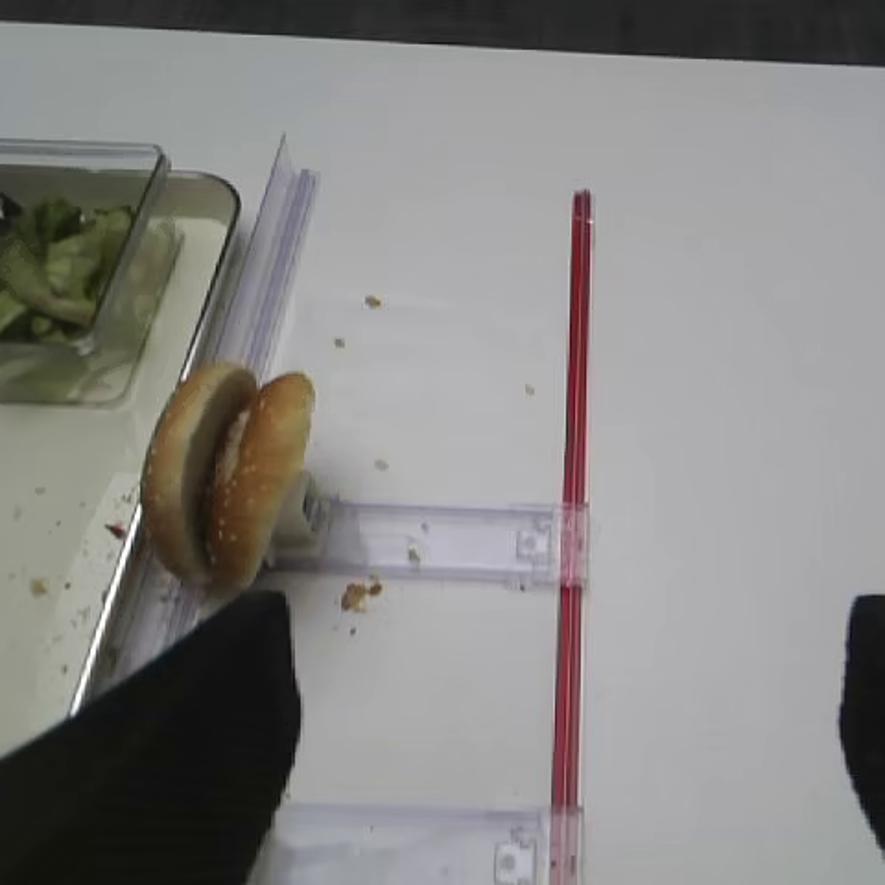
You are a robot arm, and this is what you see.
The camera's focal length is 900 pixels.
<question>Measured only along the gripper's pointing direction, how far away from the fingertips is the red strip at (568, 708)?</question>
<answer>19.7 cm</answer>
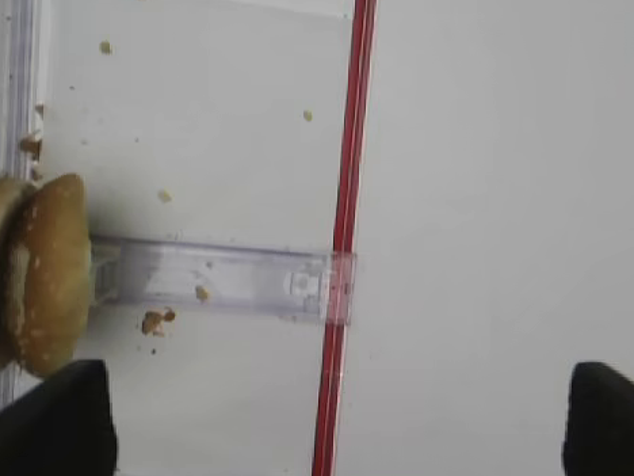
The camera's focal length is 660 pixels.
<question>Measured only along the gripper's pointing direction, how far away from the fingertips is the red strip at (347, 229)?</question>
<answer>22.0 cm</answer>
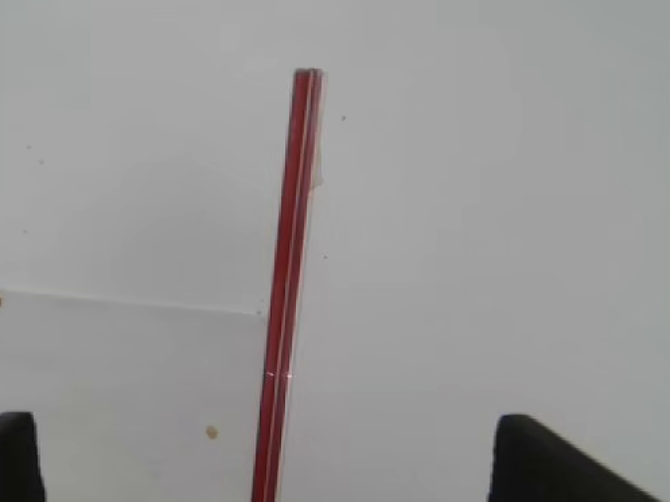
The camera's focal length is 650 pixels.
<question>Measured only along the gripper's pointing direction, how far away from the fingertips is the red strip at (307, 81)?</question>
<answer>15.7 cm</answer>
